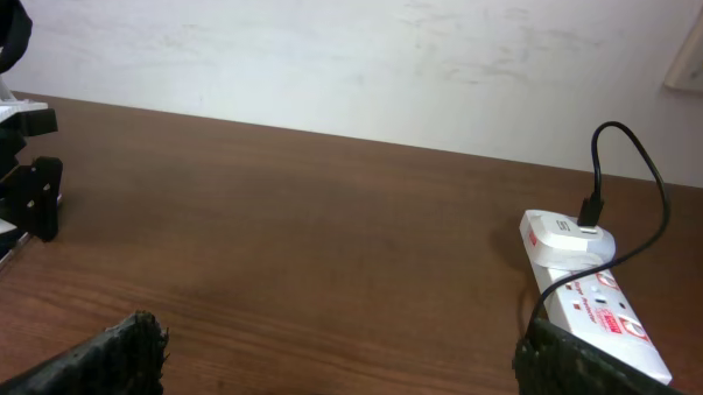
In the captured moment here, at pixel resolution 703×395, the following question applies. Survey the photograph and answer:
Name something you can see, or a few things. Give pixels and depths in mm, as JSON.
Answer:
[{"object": "socket", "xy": [592, 319], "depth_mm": 296}, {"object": "white wall", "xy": [359, 57], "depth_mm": 579}]

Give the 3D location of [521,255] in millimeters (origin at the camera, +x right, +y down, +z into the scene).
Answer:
(181, 62, 406)

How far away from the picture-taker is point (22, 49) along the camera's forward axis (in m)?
0.29

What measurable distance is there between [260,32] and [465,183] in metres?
0.39

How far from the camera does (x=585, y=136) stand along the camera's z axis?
0.59 m

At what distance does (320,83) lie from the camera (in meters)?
0.61

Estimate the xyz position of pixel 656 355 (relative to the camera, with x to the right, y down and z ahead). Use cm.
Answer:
(22.4, 11.6, 27.9)

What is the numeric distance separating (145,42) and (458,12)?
498mm

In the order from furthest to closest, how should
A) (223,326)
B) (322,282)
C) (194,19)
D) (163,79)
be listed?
(163,79)
(194,19)
(322,282)
(223,326)

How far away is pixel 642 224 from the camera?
19.24 inches

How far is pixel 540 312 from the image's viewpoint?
0.34 meters

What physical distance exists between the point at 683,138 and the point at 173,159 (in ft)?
2.45

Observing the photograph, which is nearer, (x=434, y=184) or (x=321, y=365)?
(x=321, y=365)

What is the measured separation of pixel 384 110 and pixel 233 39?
10.36 inches

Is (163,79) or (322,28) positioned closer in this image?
(322,28)

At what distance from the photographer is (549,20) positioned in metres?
0.52

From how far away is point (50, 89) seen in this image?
0.68 meters

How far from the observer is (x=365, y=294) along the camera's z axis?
0.34 metres
